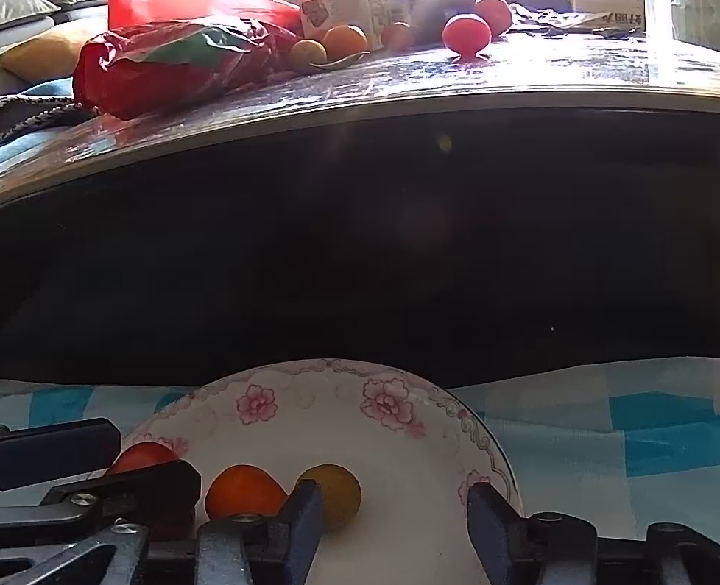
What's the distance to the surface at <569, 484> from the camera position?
~18.5 centimetres
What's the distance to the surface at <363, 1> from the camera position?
~46.9 centimetres
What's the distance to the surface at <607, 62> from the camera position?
~22.8 centimetres
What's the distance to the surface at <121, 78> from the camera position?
~27.1 centimetres
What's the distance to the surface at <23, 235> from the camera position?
~25.1 centimetres
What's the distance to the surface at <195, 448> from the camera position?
~23.3 centimetres
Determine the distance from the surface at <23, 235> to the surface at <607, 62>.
~30.7 centimetres
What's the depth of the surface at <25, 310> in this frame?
~28.7 centimetres
